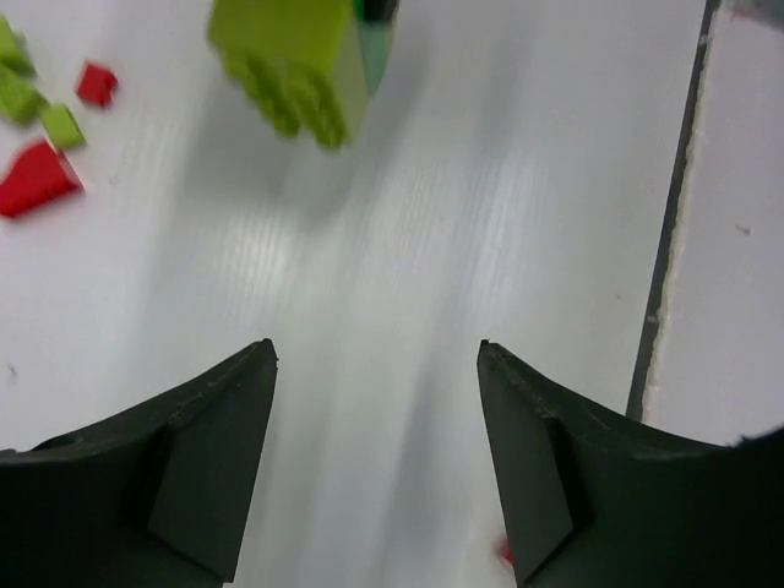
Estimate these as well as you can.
lateral correction for the green end brick at (58, 121) - Left.
the green lego at (26, 67) forward distance from tips along the gripper's axis - 12.1 cm.
the green end brick at (58, 121) offset from the jaw tips along pointing direction - 10.4 cm.
